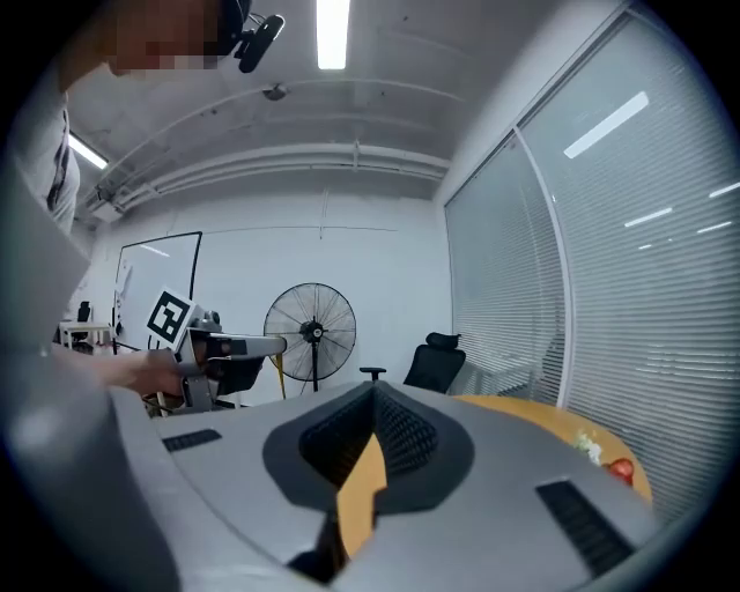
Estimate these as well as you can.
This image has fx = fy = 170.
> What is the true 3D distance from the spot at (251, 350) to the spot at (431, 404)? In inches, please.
Roughly 9.2 in in a straight line.
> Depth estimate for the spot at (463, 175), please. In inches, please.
52.5 in.
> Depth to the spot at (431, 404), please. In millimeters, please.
It's about 77 mm away.
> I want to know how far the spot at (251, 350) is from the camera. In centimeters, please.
Roughly 20.5 cm.
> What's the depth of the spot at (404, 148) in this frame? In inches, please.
67.7 in, roughly.
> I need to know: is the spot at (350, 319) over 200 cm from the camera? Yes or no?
no
